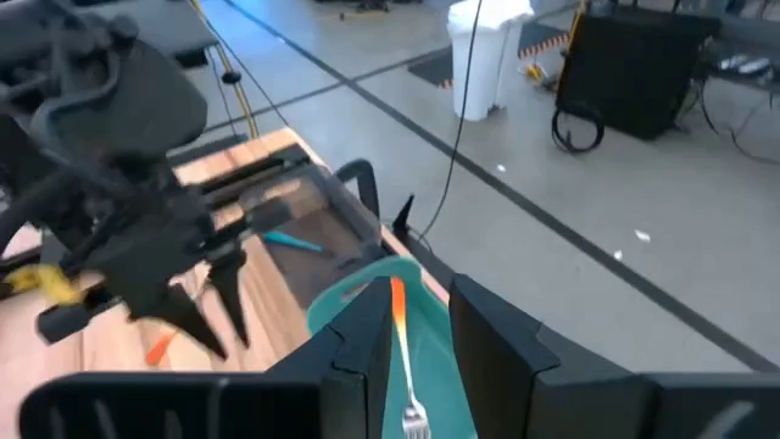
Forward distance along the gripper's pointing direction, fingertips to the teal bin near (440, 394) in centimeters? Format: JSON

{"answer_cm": 23.2}

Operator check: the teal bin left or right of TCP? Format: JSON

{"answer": "right"}

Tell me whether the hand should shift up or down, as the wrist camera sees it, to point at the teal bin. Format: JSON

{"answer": "down"}

